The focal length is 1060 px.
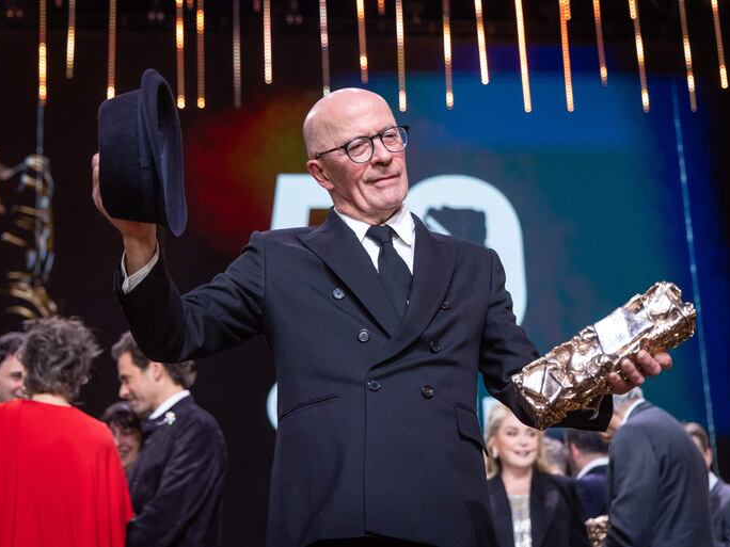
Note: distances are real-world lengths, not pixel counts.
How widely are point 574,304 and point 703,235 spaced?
0.84m

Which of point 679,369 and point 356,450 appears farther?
point 679,369

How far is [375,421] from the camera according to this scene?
1.57 m

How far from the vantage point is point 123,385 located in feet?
13.2

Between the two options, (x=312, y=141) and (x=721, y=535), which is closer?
(x=312, y=141)

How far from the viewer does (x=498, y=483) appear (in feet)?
12.7

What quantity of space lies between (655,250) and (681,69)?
1.06m

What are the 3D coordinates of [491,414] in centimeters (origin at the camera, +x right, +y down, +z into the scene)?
(51, 56, 426)

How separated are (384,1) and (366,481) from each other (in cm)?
463

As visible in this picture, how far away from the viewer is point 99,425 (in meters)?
3.38

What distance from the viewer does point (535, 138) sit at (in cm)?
576

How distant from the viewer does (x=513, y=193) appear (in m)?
5.69

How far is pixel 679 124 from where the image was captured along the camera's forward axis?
587cm

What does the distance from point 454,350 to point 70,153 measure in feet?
13.8

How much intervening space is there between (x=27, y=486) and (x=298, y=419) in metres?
1.86

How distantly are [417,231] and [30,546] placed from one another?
1912mm

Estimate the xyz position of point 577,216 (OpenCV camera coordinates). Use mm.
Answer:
(1149, -305, 5733)

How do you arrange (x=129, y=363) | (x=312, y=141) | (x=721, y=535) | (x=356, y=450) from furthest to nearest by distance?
(x=721, y=535), (x=129, y=363), (x=312, y=141), (x=356, y=450)

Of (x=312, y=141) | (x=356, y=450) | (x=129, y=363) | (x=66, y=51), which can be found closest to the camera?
(x=356, y=450)

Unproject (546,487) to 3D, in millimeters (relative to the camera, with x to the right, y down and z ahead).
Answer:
(658, 776, 3840)

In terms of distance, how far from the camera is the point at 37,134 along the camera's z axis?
18.0ft

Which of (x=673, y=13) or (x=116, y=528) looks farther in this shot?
(x=673, y=13)

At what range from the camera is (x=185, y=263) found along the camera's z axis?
5.41m
